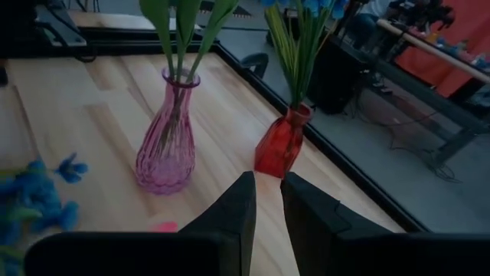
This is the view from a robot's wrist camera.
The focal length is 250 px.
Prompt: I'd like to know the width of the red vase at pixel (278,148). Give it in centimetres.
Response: Roughly 5.2 centimeters

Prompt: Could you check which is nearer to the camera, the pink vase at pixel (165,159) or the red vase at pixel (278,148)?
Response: The pink vase

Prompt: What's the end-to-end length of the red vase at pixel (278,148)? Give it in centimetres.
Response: Roughly 11.6 centimeters

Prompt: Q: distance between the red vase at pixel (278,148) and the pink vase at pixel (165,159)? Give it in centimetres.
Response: Roughly 15.3 centimeters

